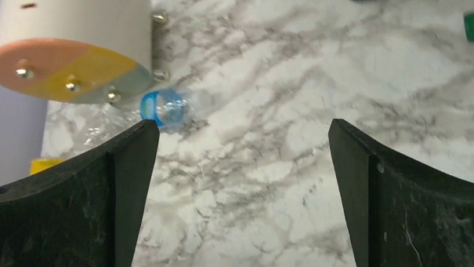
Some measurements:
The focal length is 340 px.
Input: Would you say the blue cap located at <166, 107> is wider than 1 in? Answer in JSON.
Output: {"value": true}
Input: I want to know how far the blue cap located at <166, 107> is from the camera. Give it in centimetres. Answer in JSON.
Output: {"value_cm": 54.1}
